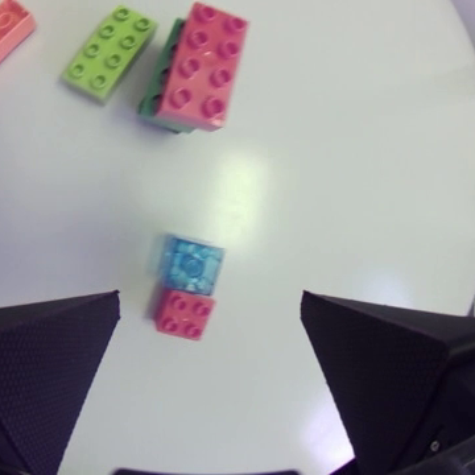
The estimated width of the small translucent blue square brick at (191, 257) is 1.3 inches.
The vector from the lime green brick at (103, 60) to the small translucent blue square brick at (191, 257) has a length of 5.3 inches.
